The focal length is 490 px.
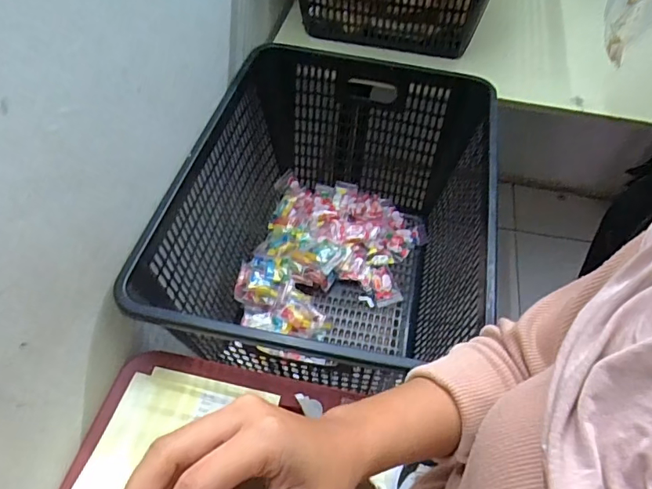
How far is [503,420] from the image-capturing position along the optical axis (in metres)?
0.274

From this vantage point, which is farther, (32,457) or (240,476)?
(32,457)

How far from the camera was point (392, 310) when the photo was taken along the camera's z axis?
36.30 inches

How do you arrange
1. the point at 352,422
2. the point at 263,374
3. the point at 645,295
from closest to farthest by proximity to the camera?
the point at 645,295, the point at 352,422, the point at 263,374

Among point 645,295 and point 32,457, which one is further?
point 32,457

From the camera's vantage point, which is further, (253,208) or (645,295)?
(253,208)

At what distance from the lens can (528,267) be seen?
5.452 ft

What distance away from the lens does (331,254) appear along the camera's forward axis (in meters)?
0.939

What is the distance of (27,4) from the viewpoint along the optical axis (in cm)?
38.9

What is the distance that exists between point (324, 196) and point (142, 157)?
0.497 meters

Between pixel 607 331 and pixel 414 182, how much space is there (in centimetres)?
81.9

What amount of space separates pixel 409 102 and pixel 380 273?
331 millimetres

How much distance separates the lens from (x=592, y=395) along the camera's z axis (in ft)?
0.731

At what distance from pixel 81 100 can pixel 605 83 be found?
1.121 meters

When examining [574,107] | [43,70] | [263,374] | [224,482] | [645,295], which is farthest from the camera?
[574,107]

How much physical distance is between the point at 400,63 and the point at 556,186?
3.857 feet

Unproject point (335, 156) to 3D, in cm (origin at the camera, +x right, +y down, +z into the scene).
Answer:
(2.0, -18.4, 102.1)

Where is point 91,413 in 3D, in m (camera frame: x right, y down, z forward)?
(-0.274, 0.198, 0.588)

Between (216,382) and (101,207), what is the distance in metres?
0.254

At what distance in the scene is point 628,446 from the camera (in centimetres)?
21.0

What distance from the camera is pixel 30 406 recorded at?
47.4cm

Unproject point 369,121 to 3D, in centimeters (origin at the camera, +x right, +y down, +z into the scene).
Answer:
(8.6, -24.2, 95.3)

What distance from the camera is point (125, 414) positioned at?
604 millimetres
